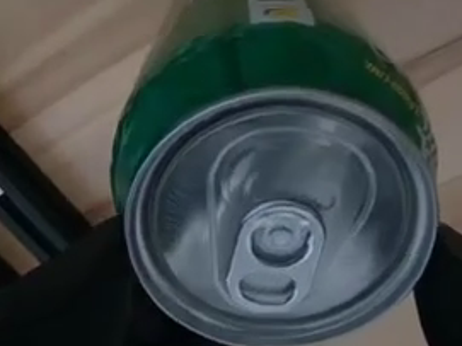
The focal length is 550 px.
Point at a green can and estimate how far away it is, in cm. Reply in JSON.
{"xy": [275, 161], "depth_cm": 9.1}
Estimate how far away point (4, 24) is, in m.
0.218
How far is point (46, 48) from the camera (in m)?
0.221
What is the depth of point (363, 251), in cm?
9.8
